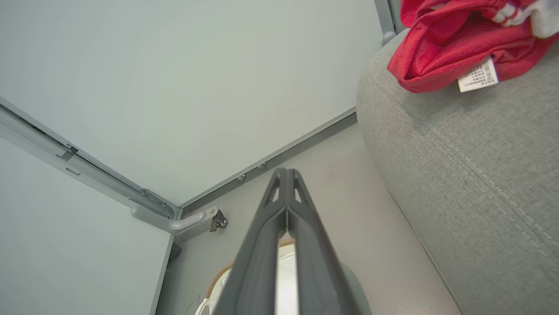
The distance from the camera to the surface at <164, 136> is 68 cm.
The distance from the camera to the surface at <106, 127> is 63 cm.
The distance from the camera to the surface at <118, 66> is 53 cm.
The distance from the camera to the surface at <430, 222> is 23 cm.
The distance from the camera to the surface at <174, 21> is 49 cm.
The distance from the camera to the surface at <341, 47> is 57 cm.
